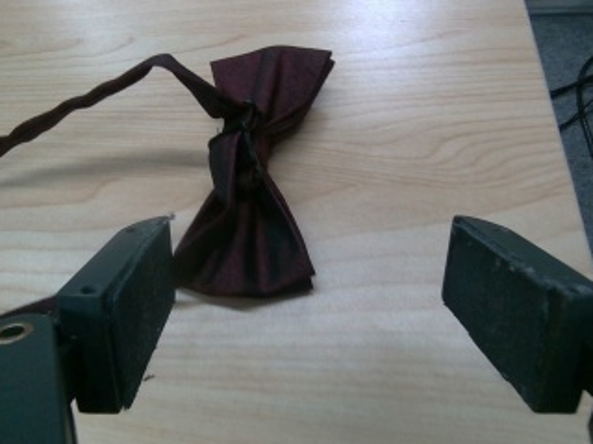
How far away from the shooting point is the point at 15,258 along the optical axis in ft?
0.56

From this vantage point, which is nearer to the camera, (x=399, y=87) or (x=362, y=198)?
(x=362, y=198)

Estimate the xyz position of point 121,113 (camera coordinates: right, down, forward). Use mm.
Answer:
(-91, -56, 203)

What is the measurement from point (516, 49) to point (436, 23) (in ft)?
0.14

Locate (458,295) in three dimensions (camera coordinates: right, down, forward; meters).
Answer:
(0.037, 0.017, 0.095)

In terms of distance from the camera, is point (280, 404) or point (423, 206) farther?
point (423, 206)

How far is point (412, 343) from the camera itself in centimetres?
14.6

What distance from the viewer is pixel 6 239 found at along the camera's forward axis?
0.18m

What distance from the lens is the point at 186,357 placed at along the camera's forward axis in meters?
0.15

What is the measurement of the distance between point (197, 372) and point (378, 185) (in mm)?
105

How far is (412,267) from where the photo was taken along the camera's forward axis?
6.21 inches

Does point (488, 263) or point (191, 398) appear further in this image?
point (191, 398)

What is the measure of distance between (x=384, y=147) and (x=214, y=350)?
0.371 feet

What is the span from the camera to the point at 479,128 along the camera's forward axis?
184 mm

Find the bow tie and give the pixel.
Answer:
(256, 195)

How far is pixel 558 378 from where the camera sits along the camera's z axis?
7.1 centimetres

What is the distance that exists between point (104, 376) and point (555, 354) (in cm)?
7.7

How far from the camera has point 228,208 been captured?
0.14m
